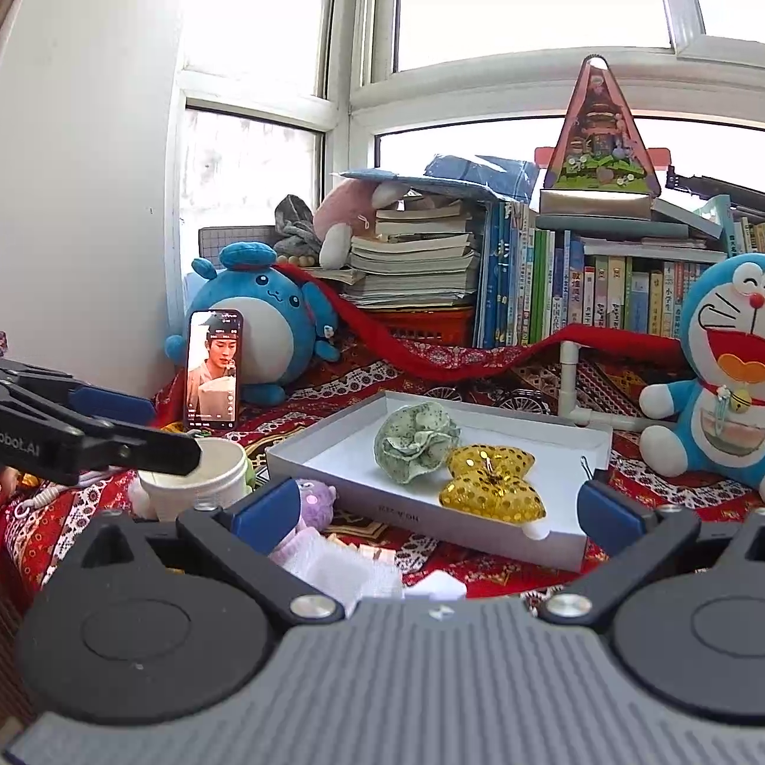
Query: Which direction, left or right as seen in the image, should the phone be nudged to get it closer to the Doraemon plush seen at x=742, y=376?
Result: Right
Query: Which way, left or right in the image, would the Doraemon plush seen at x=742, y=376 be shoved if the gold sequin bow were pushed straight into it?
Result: Right
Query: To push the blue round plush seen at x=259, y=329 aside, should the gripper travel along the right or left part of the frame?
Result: Left
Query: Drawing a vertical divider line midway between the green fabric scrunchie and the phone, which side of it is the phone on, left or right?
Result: Left
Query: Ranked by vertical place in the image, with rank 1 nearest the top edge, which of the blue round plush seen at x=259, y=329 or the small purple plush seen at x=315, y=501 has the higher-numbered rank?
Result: The small purple plush
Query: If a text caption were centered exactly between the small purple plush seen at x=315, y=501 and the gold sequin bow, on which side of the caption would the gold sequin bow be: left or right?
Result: Right
